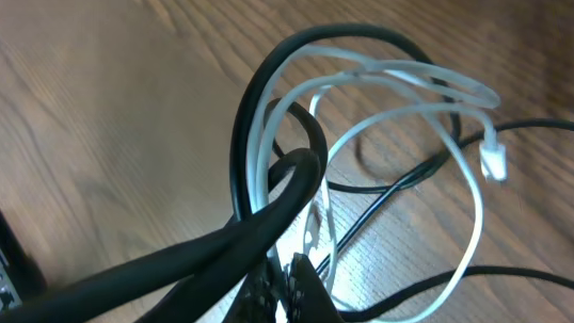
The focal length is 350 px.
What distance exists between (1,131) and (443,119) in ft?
1.946

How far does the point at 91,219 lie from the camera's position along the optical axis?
400 mm

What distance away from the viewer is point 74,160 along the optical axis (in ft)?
1.361

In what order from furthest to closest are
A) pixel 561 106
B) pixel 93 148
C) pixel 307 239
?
pixel 93 148 → pixel 307 239 → pixel 561 106

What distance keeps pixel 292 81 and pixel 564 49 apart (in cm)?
17.2

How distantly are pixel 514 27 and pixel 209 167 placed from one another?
0.249m

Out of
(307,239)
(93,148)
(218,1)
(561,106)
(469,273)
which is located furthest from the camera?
(93,148)

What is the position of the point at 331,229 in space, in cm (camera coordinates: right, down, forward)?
(3.3, 5.1, 25.7)

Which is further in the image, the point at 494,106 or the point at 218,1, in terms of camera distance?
the point at 218,1

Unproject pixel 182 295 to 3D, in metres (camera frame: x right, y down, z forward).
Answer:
(-0.022, 0.028, 0.072)

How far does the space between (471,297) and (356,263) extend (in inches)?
2.94

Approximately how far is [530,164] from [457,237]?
61 mm

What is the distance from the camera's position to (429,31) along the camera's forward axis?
23.3 centimetres

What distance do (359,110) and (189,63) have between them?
17.3 cm

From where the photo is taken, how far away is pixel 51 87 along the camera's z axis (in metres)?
0.436

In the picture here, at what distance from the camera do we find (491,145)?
0.215 m

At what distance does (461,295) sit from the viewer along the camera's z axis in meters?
0.224

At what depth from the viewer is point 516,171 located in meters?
0.211

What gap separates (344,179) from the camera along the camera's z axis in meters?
0.260

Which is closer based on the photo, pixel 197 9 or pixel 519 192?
pixel 519 192

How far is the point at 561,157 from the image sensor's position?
7.91 inches

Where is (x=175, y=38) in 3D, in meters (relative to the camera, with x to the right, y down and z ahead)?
(-0.110, -0.120, 0.336)

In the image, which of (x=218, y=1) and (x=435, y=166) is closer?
(x=435, y=166)
